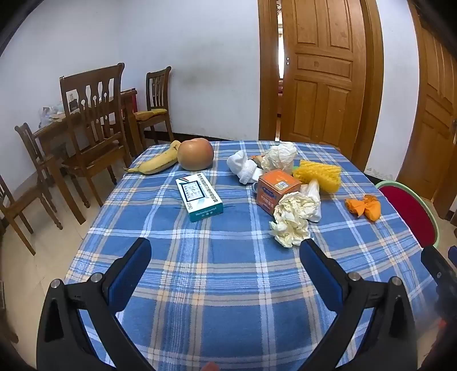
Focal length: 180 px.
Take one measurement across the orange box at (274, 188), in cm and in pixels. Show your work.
Real size ≈ 6.3 cm
Edges: (257, 204), (289, 175)
Apparent size = √((289 − 257)² + (204 − 175)²) = 43 px
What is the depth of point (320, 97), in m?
1.26
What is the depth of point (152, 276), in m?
0.17
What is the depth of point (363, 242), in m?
0.19
